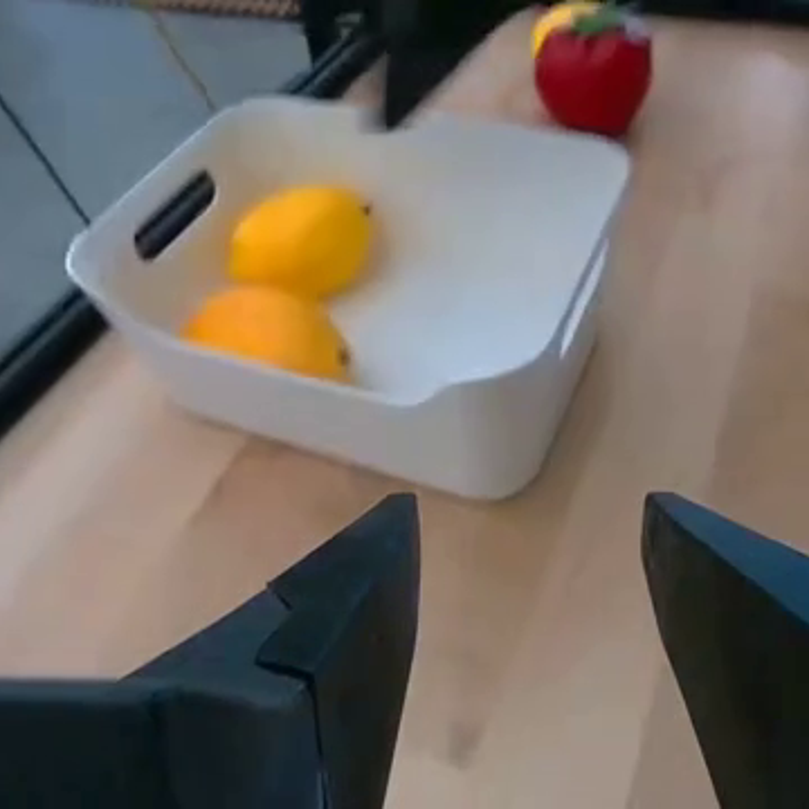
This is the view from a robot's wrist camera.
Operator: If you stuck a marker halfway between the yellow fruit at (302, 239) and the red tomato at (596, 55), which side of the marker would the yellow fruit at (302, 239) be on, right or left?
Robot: left
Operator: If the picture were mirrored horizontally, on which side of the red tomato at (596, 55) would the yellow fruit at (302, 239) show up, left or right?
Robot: right
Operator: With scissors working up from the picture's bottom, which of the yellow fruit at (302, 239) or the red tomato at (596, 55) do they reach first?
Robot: the yellow fruit
